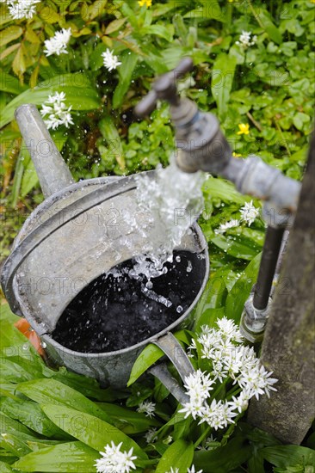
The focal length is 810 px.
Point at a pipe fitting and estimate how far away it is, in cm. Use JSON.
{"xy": [254, 320], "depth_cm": 89.4}
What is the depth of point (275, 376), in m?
0.86
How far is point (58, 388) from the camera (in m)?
1.05
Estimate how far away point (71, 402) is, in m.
1.04
